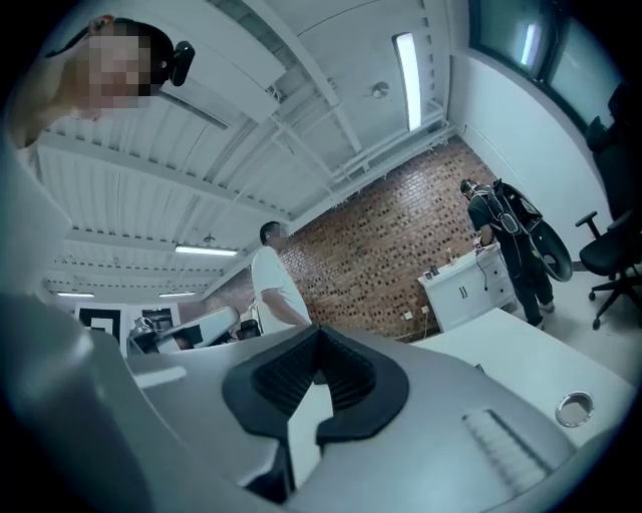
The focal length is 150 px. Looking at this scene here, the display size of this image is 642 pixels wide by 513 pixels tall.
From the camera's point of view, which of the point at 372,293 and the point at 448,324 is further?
the point at 372,293

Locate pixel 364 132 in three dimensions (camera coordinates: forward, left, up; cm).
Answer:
(171.0, -58.2, 163.5)

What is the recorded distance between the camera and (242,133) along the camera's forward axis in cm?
123.6

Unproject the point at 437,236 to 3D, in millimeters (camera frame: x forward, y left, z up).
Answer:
(1698, -1517, 204)

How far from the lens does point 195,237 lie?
238.3cm

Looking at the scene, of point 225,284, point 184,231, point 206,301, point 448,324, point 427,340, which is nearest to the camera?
point 427,340

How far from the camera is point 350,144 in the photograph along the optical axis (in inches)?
73.64

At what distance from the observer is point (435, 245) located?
67.09 inches

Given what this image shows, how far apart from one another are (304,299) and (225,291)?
115.47 inches

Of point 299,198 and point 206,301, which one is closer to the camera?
point 299,198

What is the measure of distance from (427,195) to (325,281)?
1.997 metres

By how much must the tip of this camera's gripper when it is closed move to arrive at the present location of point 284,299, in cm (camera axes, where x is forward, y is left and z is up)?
(71.8, 20.6, -21.2)

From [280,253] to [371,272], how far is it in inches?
70.76

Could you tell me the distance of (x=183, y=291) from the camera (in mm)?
3905

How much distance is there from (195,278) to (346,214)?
4.541 m

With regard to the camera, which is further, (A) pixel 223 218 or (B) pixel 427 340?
(A) pixel 223 218

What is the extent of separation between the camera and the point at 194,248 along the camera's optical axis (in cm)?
201.5

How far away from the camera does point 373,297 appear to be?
204.9 centimetres

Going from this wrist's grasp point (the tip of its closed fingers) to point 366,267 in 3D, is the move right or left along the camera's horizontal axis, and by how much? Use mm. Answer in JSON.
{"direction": "right", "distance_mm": 654}

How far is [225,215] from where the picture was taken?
7.443 feet

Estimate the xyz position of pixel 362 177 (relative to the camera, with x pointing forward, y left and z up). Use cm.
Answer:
(218.6, -63.6, 116.8)

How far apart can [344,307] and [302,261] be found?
3.550 feet

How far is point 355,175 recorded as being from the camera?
231.8 centimetres

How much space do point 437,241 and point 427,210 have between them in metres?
0.443

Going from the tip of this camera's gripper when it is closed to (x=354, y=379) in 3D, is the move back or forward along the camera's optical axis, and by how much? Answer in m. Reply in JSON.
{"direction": "back", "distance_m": 0.029}

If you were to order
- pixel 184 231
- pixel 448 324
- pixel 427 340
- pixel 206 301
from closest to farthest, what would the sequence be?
pixel 427 340
pixel 448 324
pixel 184 231
pixel 206 301

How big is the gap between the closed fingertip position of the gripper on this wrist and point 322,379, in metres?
0.540
